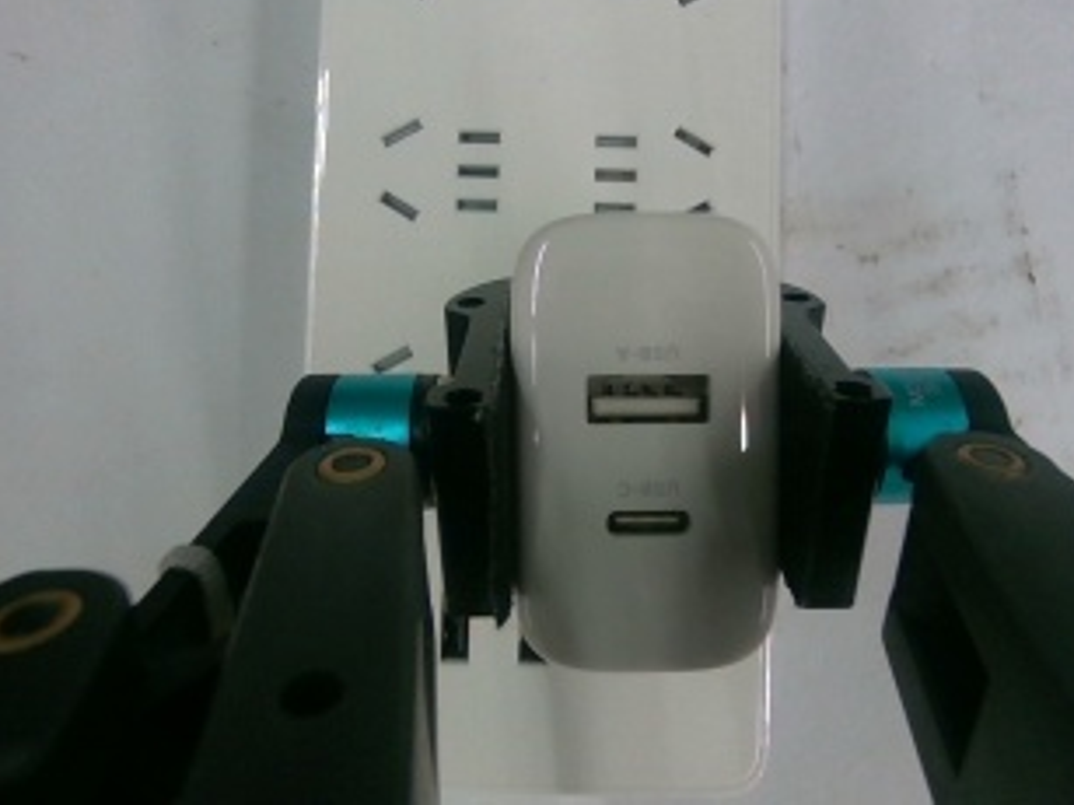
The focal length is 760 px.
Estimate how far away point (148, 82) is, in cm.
16.9
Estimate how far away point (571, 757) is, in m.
0.14
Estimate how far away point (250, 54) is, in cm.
17.0
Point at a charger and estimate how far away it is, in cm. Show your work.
Location: (641, 288)
Edge pixels: (645, 215), (645, 670)
Size in the image = 670 - 215 = 455 px
True size ~ 5.8 cm
Distance = focal length * true size / size in the image = 760 * 5.8 / 455 = 9.7 cm
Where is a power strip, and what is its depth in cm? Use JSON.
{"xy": [547, 92], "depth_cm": 14.0}
